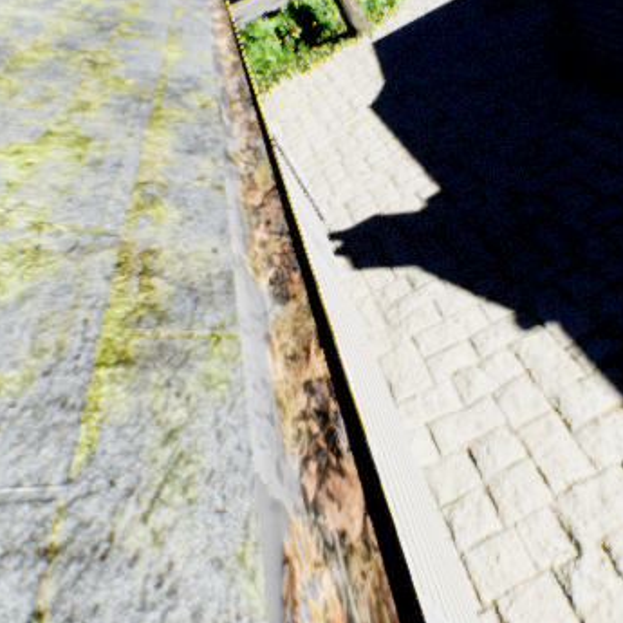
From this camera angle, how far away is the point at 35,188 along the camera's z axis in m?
1.84

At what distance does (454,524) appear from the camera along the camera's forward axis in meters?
4.55

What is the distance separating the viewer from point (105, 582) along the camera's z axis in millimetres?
898

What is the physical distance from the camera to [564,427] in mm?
4574

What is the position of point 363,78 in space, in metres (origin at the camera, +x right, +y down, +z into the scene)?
(1.21, -5.30, 12.59)

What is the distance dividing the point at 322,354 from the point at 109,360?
1.70 ft

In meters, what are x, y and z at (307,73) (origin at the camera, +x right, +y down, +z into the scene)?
(-0.05, -6.23, 14.65)

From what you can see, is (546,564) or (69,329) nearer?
(69,329)

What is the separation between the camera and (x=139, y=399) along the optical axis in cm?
119

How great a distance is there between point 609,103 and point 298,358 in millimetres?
7730

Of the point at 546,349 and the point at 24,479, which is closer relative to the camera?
the point at 24,479

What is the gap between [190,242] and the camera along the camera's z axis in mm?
1733

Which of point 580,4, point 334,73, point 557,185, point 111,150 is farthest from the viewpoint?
point 334,73

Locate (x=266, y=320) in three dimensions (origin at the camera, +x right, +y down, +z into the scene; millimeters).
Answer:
(-122, 19, 1772)

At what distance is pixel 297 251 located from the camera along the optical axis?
6.39 feet

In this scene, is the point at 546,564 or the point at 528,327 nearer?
the point at 546,564

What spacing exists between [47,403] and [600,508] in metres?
4.04

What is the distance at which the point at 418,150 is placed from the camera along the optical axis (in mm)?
9013

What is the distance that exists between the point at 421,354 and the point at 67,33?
4095mm

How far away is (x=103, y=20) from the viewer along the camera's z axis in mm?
4160

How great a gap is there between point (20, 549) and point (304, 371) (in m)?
0.75

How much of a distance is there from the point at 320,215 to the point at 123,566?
26.6ft

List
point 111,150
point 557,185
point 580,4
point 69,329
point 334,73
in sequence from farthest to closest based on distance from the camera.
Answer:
point 334,73
point 580,4
point 557,185
point 111,150
point 69,329
